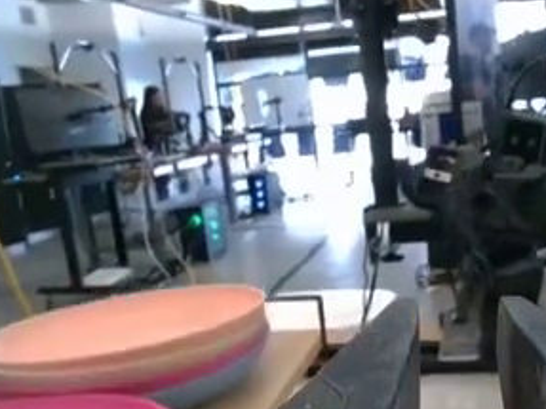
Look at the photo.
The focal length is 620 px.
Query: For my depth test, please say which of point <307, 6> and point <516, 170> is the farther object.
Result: point <307, 6>
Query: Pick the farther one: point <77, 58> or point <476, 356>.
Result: point <77, 58>
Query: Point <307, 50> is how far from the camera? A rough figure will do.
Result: 17 ft
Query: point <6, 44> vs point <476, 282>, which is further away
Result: point <6, 44>
